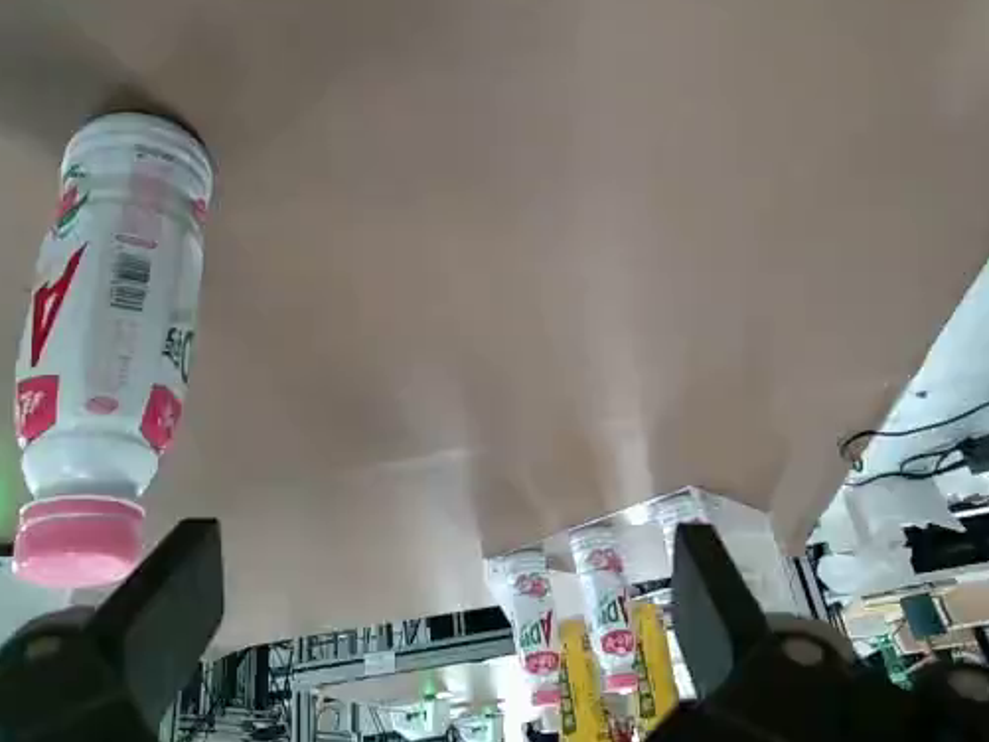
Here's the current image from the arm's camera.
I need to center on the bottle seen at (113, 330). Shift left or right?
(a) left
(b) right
(a)
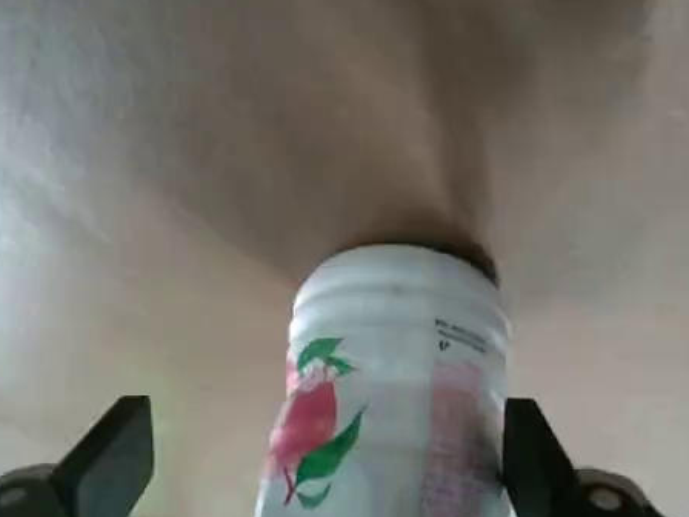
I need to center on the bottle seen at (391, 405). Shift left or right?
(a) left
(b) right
(b)
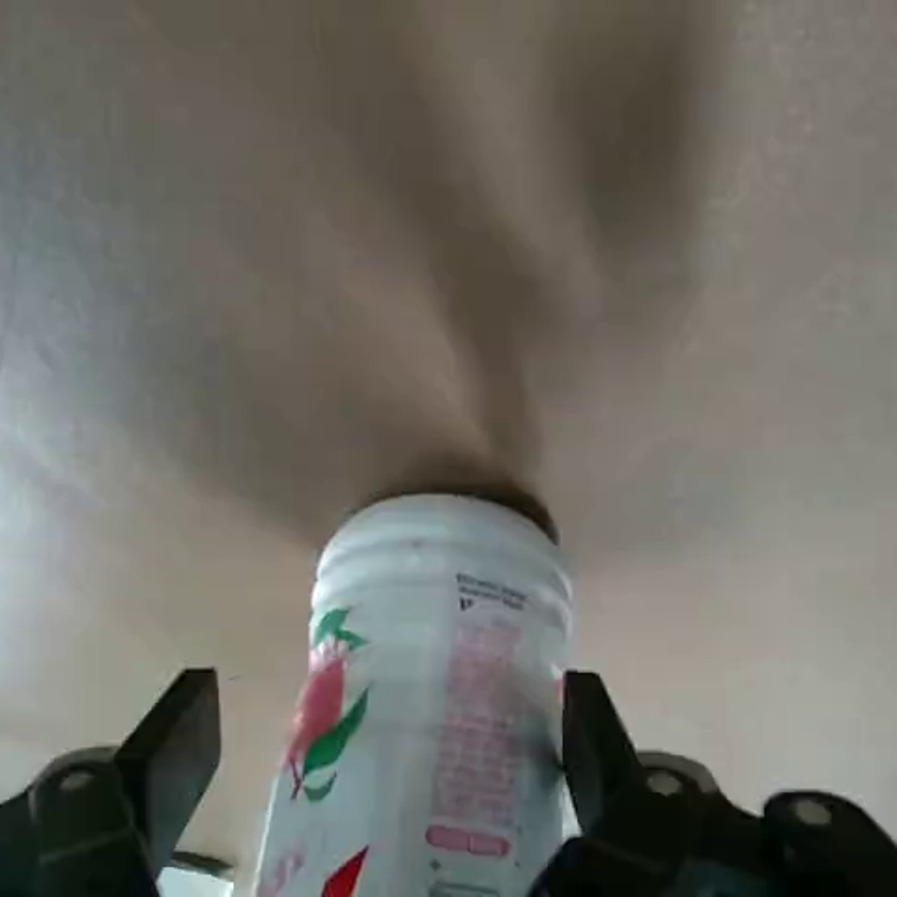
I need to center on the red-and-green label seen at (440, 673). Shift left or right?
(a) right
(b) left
(a)
